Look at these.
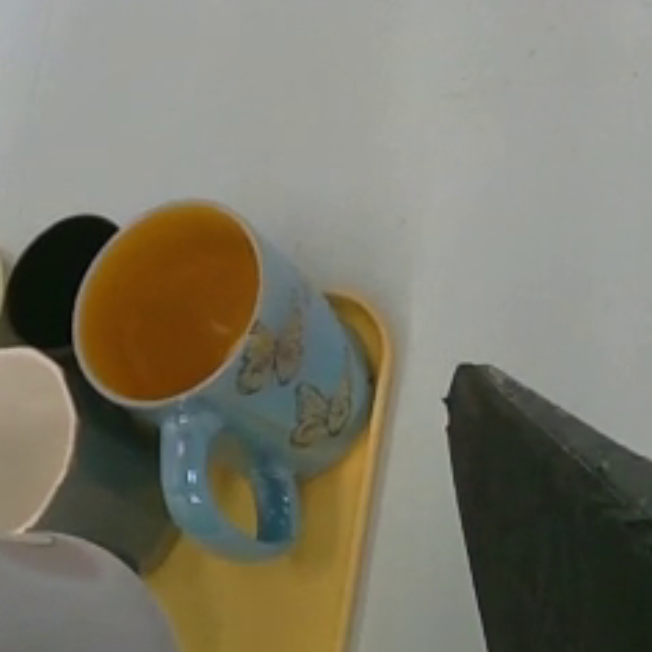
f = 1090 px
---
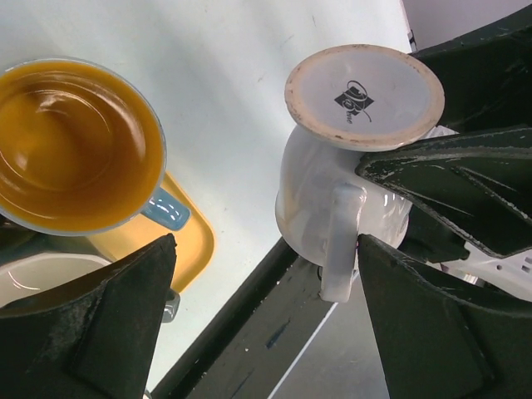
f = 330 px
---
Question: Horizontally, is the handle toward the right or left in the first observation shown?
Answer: left

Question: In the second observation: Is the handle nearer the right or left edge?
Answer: right

